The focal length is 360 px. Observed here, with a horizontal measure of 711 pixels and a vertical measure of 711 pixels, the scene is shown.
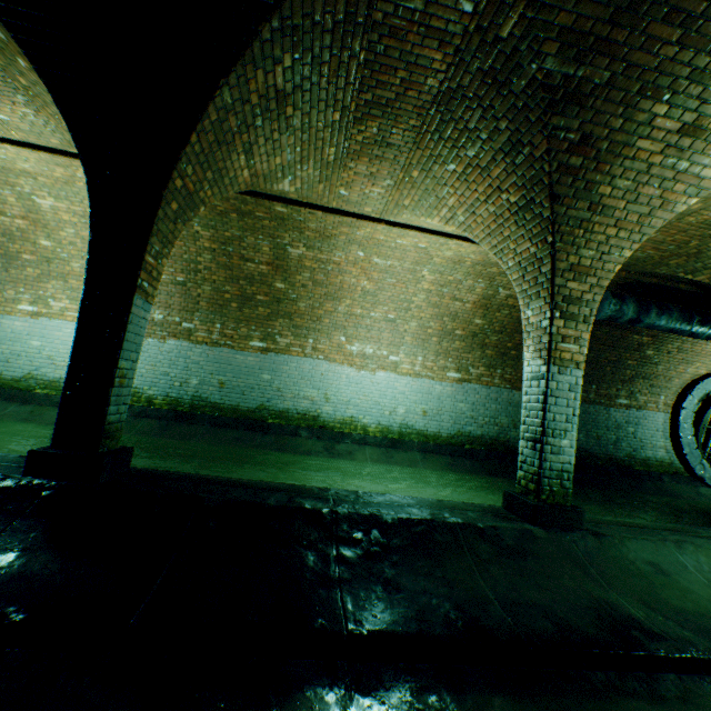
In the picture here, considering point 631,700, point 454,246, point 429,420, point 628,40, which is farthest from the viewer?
point 429,420

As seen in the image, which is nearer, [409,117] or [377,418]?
[409,117]

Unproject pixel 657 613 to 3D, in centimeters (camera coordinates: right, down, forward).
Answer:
(253, 217, 298)

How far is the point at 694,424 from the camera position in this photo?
32.3 ft

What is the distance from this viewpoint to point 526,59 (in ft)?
10.1

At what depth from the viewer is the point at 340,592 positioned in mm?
2617

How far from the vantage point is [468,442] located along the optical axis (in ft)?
30.1

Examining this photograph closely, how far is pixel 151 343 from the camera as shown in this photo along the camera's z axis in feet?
26.9

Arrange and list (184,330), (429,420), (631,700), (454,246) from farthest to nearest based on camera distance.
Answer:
1. (429,420)
2. (184,330)
3. (454,246)
4. (631,700)

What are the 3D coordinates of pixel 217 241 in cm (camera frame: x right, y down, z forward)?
(-299, -246, 768)

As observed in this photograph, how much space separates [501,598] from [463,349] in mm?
6927

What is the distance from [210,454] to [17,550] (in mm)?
4361

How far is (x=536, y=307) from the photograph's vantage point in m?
4.44

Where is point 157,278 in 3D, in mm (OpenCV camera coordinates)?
(-2194, -854, 3934)

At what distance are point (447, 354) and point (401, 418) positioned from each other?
2.02m

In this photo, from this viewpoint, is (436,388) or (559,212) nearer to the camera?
(559,212)

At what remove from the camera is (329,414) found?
8680 mm

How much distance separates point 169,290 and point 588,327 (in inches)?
322

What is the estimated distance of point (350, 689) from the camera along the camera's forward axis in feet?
6.44

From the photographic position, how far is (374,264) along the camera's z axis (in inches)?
316

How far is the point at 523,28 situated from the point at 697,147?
2.19 meters

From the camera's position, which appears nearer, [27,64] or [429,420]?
[27,64]

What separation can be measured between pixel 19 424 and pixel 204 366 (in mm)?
3452
